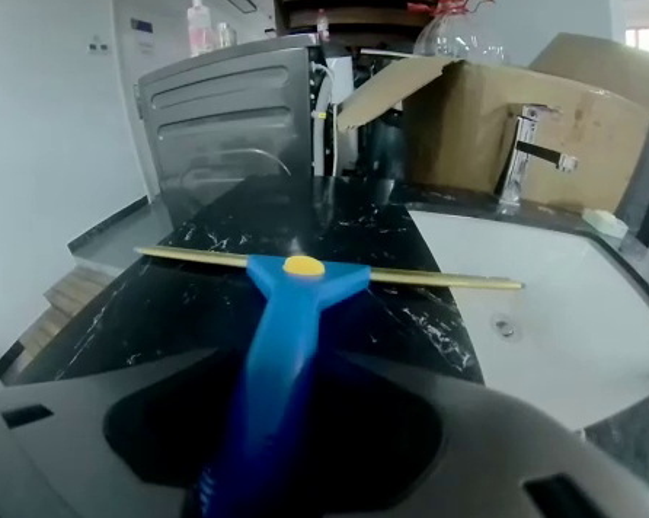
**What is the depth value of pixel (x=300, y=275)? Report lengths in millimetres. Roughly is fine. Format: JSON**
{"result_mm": 133}

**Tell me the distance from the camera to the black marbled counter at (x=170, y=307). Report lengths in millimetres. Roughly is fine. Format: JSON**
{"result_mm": 133}

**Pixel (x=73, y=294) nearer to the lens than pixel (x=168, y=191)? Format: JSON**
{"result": false}

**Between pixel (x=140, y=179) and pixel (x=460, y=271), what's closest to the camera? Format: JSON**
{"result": "pixel (x=460, y=271)"}

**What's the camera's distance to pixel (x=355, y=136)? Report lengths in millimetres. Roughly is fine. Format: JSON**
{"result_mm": 1217}

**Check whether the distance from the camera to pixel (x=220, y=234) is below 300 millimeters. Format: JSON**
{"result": true}

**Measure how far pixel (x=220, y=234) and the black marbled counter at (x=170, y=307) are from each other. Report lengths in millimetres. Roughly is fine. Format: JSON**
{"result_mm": 105}

